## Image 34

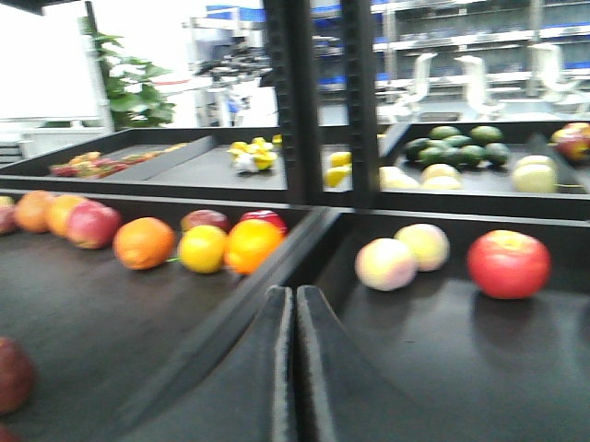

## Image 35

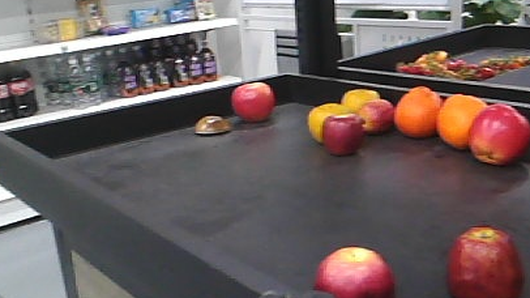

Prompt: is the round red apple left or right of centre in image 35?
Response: right

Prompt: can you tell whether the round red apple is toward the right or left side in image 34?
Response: left

